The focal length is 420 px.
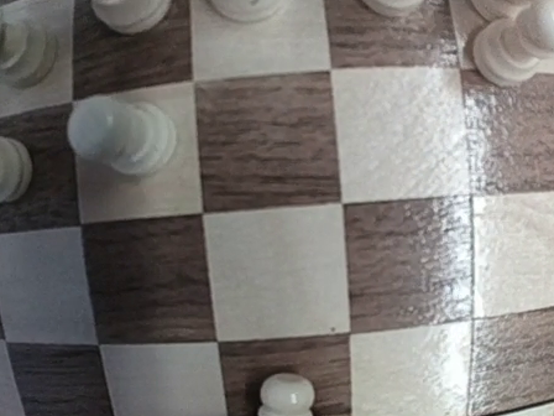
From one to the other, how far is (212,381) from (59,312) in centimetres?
4.2

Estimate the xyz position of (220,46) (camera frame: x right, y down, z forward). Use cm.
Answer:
(-1.3, -3.6, 8.9)

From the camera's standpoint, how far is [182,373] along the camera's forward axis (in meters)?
0.09

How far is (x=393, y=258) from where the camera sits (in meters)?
0.09

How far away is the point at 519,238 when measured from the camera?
89 millimetres

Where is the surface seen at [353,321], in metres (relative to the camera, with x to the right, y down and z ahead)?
(0.017, 0.026, 0.091)

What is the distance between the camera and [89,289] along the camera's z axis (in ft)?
0.30

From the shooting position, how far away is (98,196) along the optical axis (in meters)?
0.09

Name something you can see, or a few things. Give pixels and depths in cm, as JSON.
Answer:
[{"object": "board", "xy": [277, 266], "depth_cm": 9.1}, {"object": "upright cream pawn", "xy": [286, 405], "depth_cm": 8.2}]

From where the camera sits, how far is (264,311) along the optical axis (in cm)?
9.1

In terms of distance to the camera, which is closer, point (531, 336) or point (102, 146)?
point (102, 146)

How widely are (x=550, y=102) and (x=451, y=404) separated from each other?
8.0 centimetres

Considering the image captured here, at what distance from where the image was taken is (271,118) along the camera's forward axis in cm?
8.9

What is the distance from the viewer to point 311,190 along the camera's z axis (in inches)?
3.53

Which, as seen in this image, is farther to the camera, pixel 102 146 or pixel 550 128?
pixel 550 128

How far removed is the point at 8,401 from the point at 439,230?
0.13 meters
